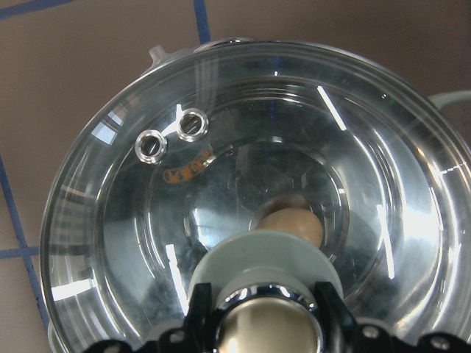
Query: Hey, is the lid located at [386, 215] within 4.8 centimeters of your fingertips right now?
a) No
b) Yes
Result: a
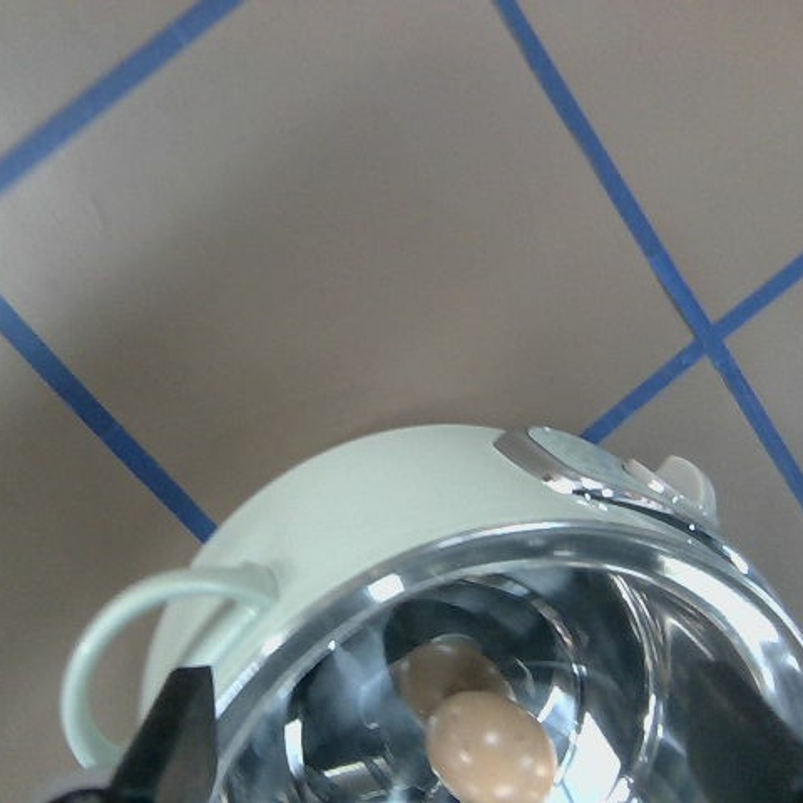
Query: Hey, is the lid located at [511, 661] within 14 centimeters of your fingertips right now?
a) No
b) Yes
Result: a
